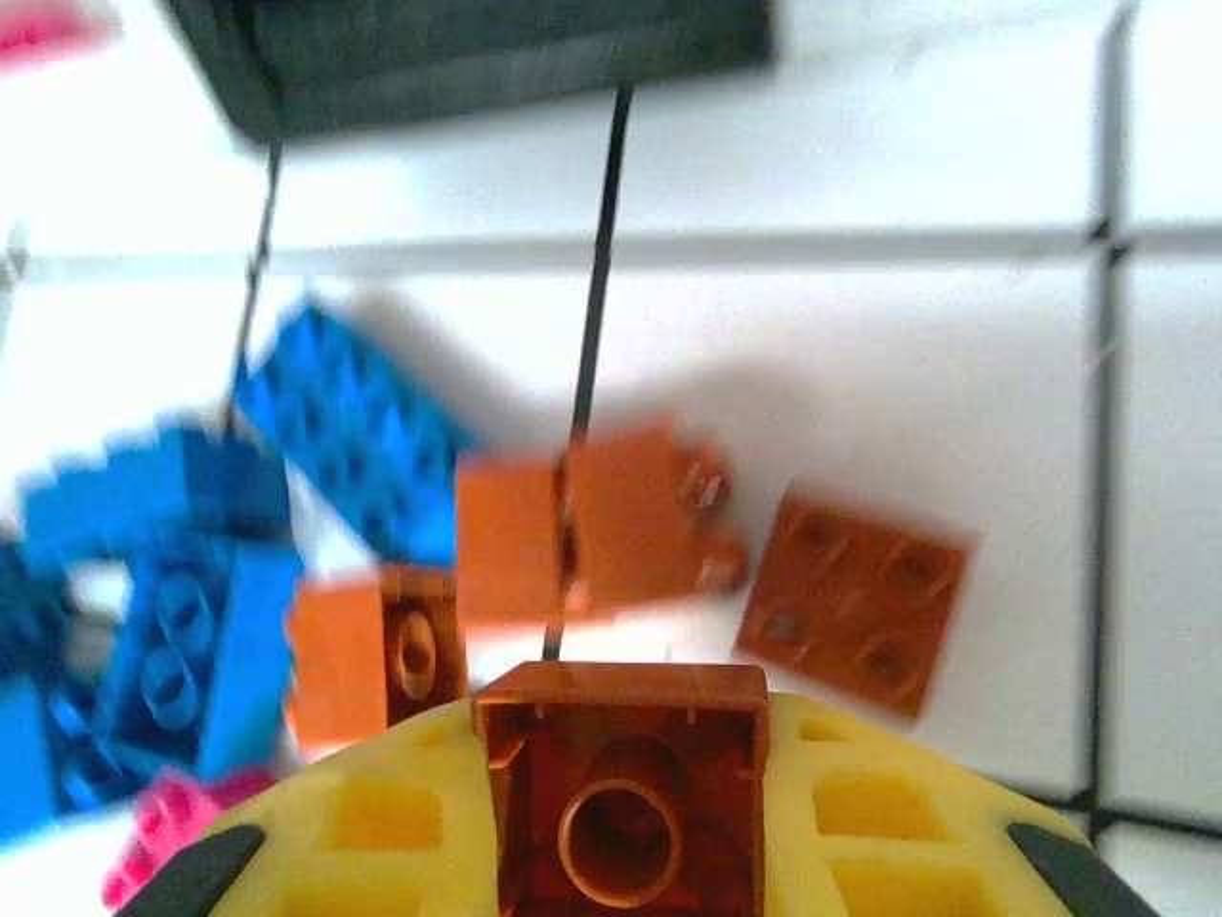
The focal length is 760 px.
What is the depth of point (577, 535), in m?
0.129
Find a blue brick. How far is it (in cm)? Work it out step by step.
Location: (197, 673)
Edges: (180, 768), (216, 538)
Apparent span = sqrt((216 - 180)**2 + (768 - 538)**2) = 233 px
Physical span ~ 4.9 cm
Depth = focal length * physical span / apparent span = 760 * 4.9 / 233 = 16.0 cm
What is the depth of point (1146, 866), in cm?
12.1
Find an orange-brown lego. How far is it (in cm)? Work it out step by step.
Location: (625, 768)
Edges: (493, 789), (760, 789)
Apparent span = 760 - 493 = 267 px
Physical span ~ 2.5 cm
Depth = focal length * physical span / apparent span = 760 * 2.5 / 267 = 7.1 cm
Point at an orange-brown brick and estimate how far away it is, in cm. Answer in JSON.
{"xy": [379, 654], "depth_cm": 13.7}
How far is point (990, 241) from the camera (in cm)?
14.5
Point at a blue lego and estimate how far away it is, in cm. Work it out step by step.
Location: (329, 402)
Edges: (319, 492), (423, 388)
Apparent span = sqrt((423 - 319)**2 + (492 - 388)**2) = 147 px
Physical span ~ 3.1 cm
Depth = focal length * physical span / apparent span = 760 * 3.1 / 147 = 16.0 cm
